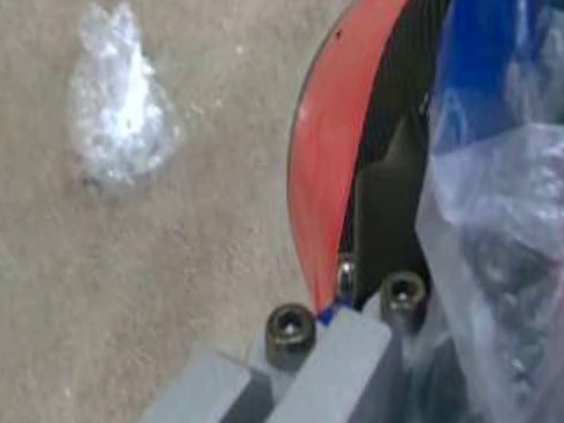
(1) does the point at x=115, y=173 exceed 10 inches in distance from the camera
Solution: Yes
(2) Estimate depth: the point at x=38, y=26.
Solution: 49.7 centimeters
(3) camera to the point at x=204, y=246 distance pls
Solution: 49.8 centimeters
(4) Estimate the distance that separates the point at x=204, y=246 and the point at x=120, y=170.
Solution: 8.7 centimeters
